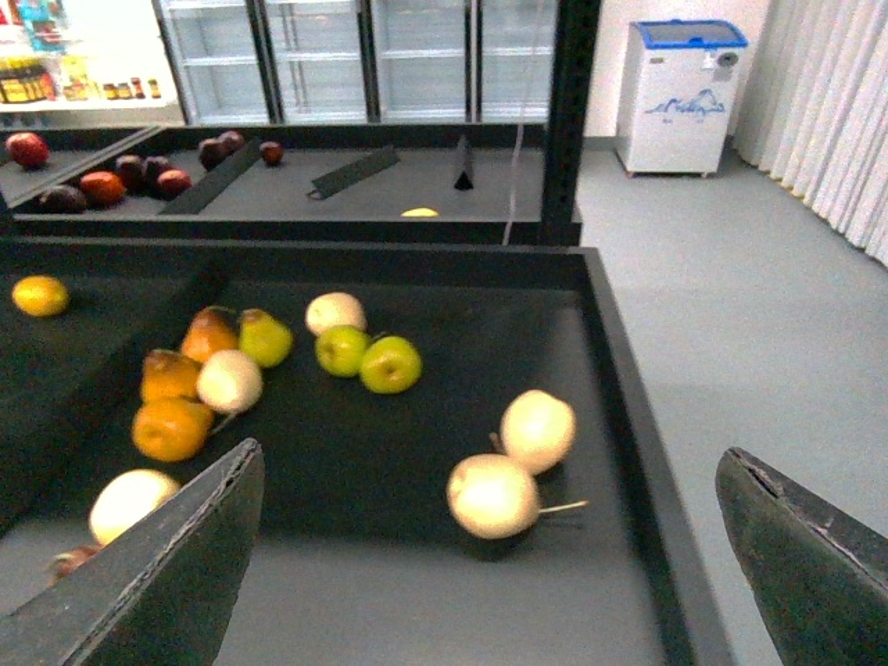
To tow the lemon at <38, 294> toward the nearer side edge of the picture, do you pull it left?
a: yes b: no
a
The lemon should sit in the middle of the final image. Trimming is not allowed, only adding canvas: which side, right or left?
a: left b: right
a
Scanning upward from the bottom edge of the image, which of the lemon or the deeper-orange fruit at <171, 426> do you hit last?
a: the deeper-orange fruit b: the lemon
b
